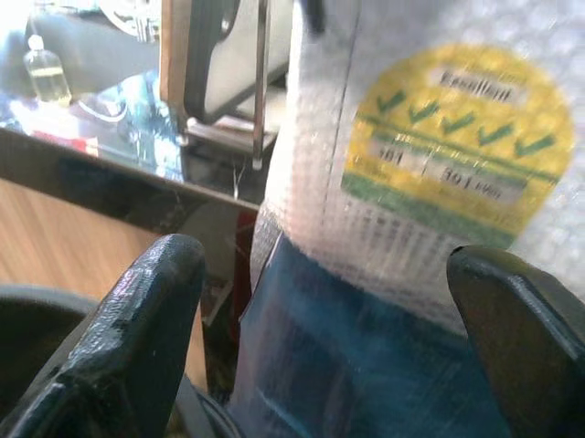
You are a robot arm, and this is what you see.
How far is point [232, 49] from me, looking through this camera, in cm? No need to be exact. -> 34 cm
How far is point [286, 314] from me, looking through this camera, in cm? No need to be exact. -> 33 cm
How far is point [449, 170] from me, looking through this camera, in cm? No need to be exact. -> 16 cm
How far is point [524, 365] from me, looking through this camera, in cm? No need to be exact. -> 7 cm
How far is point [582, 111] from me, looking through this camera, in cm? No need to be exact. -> 13 cm
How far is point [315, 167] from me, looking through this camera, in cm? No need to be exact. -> 20 cm
